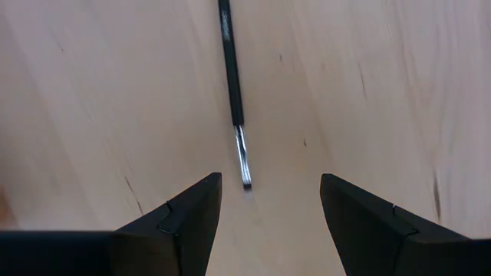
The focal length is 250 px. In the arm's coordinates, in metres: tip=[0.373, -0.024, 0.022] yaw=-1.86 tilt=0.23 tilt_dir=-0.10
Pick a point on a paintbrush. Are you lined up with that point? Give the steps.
Paintbrush: pixel (232, 84)
Spot straight below the gripper: (268, 168)
Offset right in the image ~ -0.019 m
Offset up in the image ~ 0.046 m
Image right, in the arm's axes = (cos(yaw), sin(yaw)) = (cos(-1.86), sin(-1.86)) = (-0.285, -0.958)
Image up, in the arm's axes = (-sin(yaw), cos(yaw)) = (0.958, -0.285)
Move = offset right * image right + offset up * image up = -0.019 * (-0.285, -0.958) + 0.046 * (0.958, -0.285) = (0.049, 0.005) m
Target = tip + move = (0.373, -0.024) + (0.049, 0.005) = (0.422, -0.019) m
Length of the move = sqrt(0.049**2 + 0.005**2) = 0.049 m
Lined up (within 0.02 m)? 0.049 >= 0.02, so no
